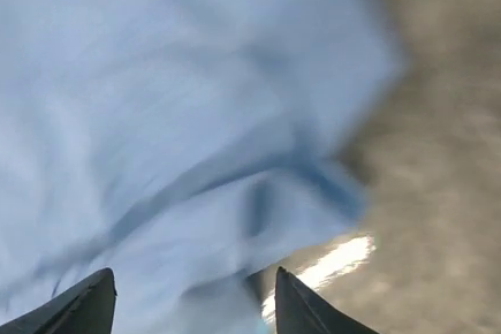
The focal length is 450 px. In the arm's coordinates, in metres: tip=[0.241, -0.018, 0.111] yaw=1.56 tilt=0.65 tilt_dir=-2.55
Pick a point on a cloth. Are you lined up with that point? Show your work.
Cloth: at (119, 158)
Where the gripper would land if it went straight down: (275, 199)
Gap right in the image ~ -0.094 m
Gap up in the image ~ 0.014 m
Image right, in the arm's axes = (cos(yaw), sin(yaw)) = (cos(1.56), sin(1.56)) = (0.011, 1.000)
Image up, in the arm's axes = (-sin(yaw), cos(yaw)) = (-1.000, 0.011)
Move = gap right * image right + gap up * image up = -0.094 * (0.011, 1.000) + 0.014 * (-1.000, 0.011) = (-0.015, -0.094) m
New position = tip + move = (0.241, -0.018) + (-0.015, -0.094) = (0.226, -0.112) m
Length of the move = sqrt((-0.015)**2 + (-0.094)**2) = 0.095 m
Lined up (within 0.02 m)? 0.095 >= 0.02, so no
